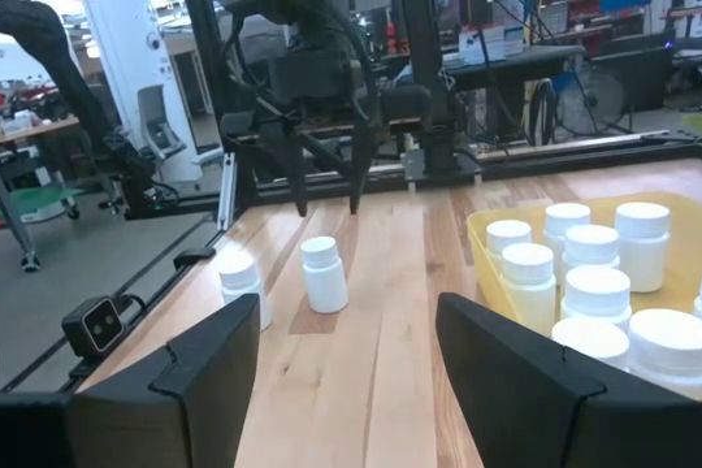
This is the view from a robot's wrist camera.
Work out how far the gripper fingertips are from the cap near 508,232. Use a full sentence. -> The distance from the fingertips to the cap near 508,232 is 11.7 inches.
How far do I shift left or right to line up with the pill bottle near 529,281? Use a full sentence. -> The left-right offset of the pill bottle near 529,281 with respect to the end effector is 5.9 inches to the right.
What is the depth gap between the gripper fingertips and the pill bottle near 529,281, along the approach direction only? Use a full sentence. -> Measured along the approach axis, the fingertips are short of the pill bottle near 529,281 by 7.2 inches.
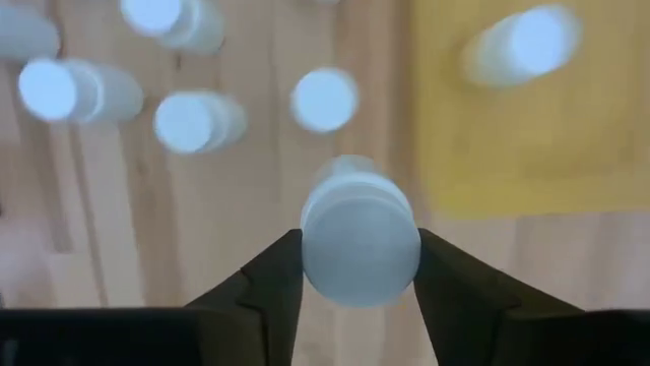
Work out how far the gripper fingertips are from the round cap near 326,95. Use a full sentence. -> The distance from the fingertips to the round cap near 326,95 is 4.3 inches.
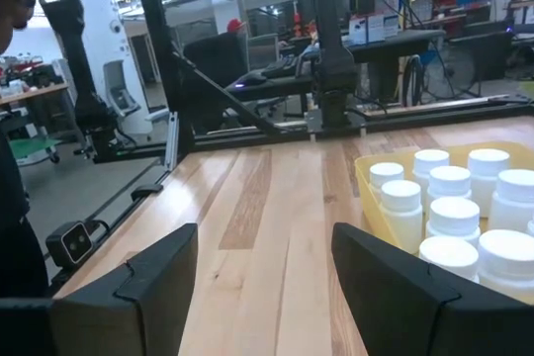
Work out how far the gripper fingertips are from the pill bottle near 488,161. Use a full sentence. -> The distance from the fingertips to the pill bottle near 488,161 is 13.6 inches.
